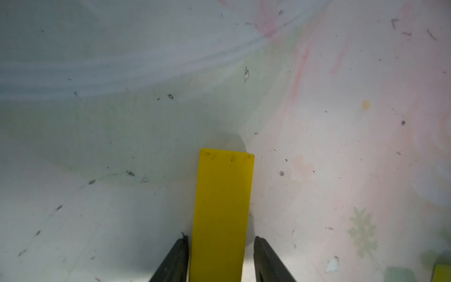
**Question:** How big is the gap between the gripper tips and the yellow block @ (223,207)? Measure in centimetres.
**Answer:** Approx. 2.7 cm.

